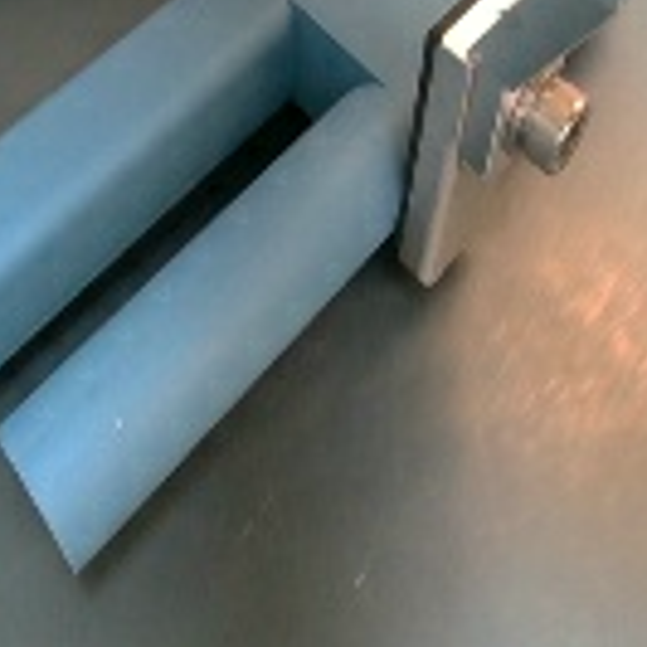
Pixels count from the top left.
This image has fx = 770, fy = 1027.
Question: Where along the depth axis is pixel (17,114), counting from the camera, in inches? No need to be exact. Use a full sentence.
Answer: From the lens, pixel (17,114) is about 6 inches away.

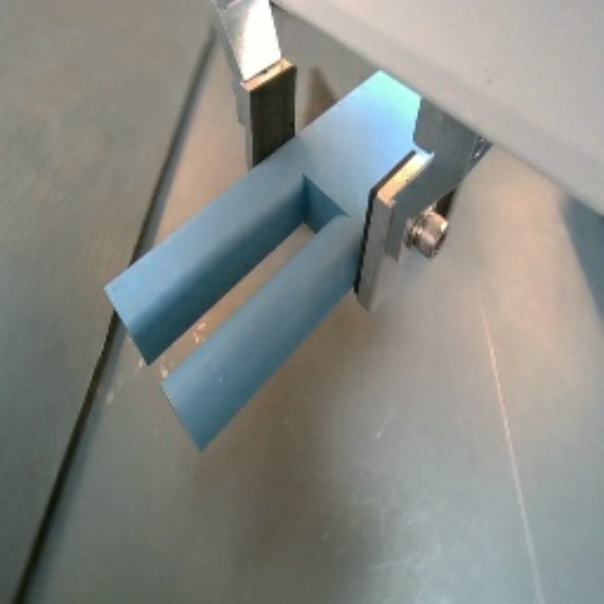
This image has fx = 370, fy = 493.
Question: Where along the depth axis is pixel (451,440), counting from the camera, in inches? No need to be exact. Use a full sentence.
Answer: From the lens, pixel (451,440) is about 8 inches away.

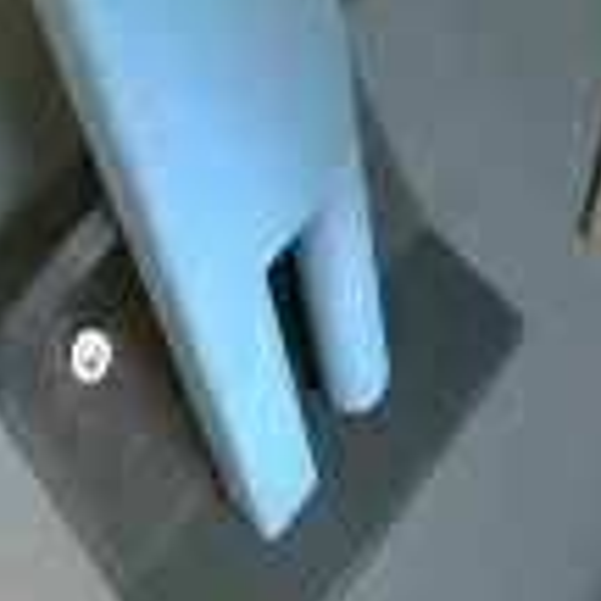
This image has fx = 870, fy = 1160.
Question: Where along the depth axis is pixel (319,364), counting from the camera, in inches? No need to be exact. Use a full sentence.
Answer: From the lens, pixel (319,364) is about 9 inches away.

